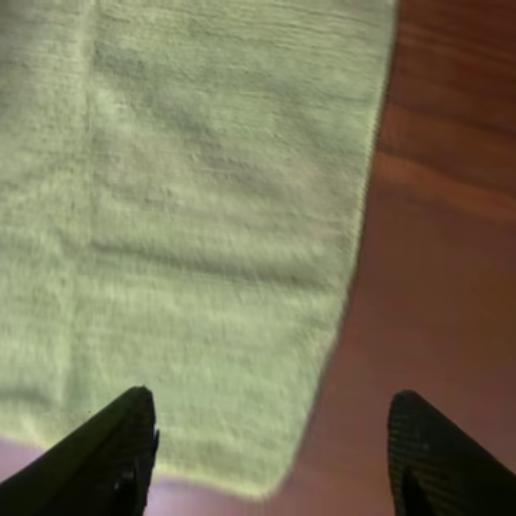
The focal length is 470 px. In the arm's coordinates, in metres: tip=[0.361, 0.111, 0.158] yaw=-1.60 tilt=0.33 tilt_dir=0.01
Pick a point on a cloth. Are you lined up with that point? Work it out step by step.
Cloth: at (103, 215)
Where the gripper would land: (275, 287)
Gap right in the image ≈ -0.097 m
Gap up in the image ≈ 0.040 m
Image right, in the arm's axes = (cos(yaw), sin(yaw)) = (cos(-1.60), sin(-1.60)) = (-0.029, -1.000)
Image up, in the arm's axes = (-sin(yaw), cos(yaw)) = (1.000, -0.029)
Move = gap right * image right + gap up * image up = -0.097 * (-0.029, -1.000) + 0.040 * (1.000, -0.029) = (0.043, 0.096) m
Goal = tip + move = (0.361, 0.111) + (0.043, 0.096) = (0.404, 0.207) m
Length of the move = sqrt(0.043^2 + 0.096^2) = 0.105 m
Lined up (within 0.02 m)? 0.105 >= 0.02, so no
